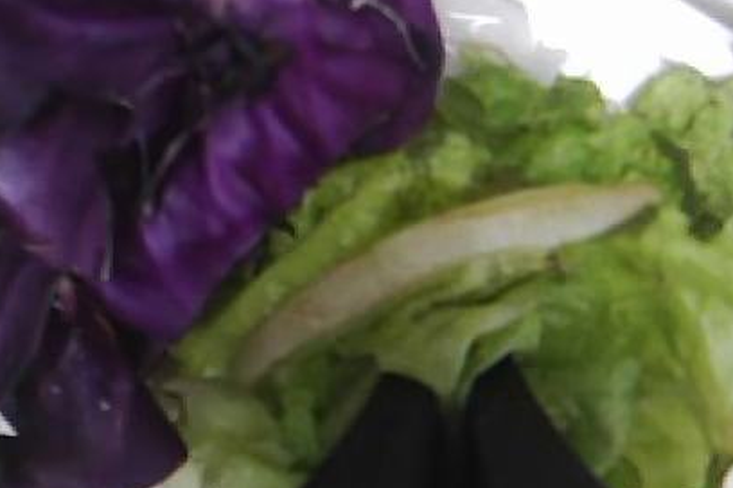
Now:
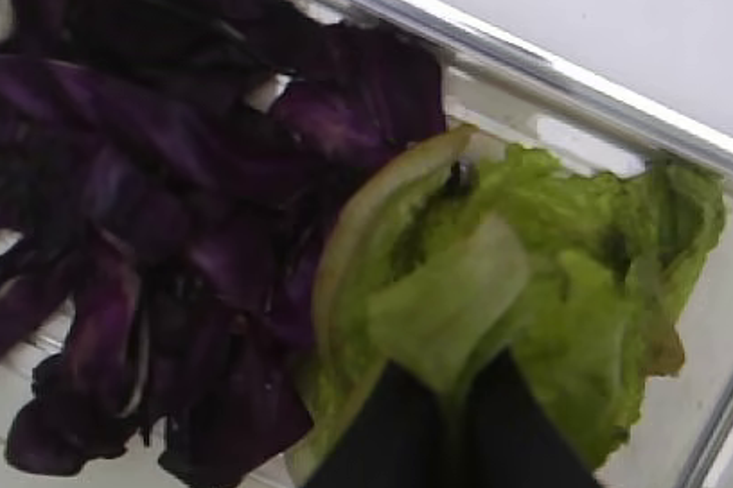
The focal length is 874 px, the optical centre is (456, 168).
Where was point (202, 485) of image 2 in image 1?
out of view
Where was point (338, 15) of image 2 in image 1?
out of view
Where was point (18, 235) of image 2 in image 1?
out of view
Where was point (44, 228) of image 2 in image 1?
out of view
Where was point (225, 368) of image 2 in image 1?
[37, 366]
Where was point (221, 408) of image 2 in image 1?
[32, 428]
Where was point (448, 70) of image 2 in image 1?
out of view
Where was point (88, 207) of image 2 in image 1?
out of view
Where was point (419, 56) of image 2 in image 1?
out of view
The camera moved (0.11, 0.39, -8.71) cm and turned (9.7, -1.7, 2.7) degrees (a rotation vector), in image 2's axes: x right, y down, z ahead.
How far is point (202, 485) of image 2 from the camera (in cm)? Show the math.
Match in image 1: out of view, so can't triangulate
Depth ≈ 21.4 cm
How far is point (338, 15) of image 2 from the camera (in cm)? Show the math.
Match in image 1: out of view, so can't triangulate
Depth ≈ 21.2 cm
